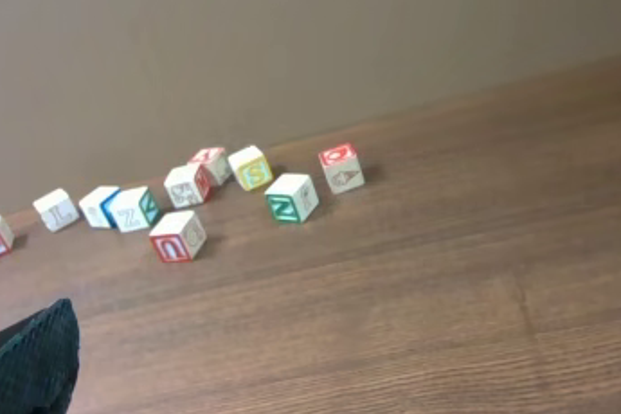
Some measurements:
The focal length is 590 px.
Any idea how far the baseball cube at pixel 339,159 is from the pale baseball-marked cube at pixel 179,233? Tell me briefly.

14.4 cm

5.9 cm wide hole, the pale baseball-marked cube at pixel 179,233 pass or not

yes

